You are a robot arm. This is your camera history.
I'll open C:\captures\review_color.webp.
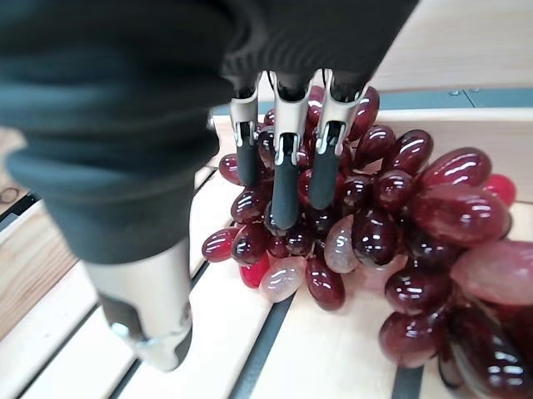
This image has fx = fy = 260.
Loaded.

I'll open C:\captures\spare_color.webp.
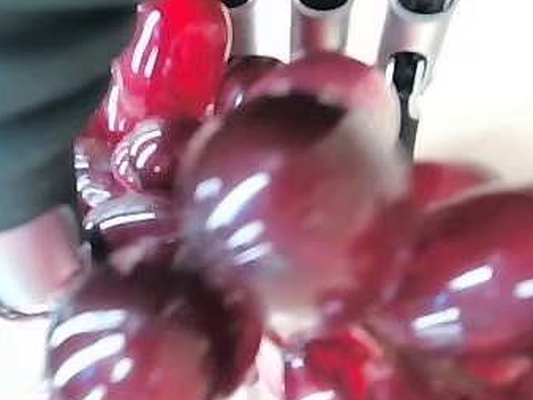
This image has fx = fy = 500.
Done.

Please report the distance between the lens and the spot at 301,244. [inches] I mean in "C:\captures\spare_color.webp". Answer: 3.1
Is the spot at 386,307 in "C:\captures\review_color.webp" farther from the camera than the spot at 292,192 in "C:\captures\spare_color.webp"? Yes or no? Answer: Yes.
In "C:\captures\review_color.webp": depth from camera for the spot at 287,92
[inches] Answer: 4.2
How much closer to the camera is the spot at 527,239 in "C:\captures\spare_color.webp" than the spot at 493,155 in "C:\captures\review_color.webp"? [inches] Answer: 2.5
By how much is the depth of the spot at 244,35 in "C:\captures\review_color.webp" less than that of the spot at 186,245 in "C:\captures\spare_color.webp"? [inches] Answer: 1.4
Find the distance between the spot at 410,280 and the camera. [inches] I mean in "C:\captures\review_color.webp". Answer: 4.2
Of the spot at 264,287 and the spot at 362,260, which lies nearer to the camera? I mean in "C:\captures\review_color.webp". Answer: spot at 362,260
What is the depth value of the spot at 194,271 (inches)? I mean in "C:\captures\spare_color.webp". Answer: 3.5
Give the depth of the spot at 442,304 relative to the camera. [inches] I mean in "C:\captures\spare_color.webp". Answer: 3.5
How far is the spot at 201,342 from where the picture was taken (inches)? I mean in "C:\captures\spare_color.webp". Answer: 3.4
